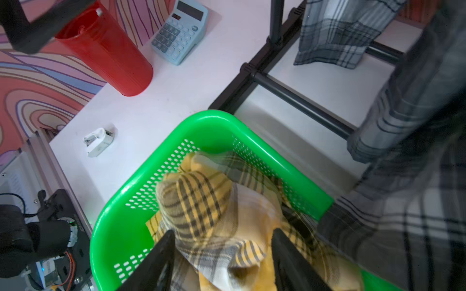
**Question:** How far forward until the jaws are level with the red plastic cup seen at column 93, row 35?
**Answer:** Still 10.7 inches.

**Question:** What side-to-side motion aligns the claw with the red plastic cup?
**Answer:** 9.4 inches left or so.

**Question:** Camera frame question: should the TCP go up or down to point at the red plastic cup?
**Answer:** Go up to aim at the red plastic cup.

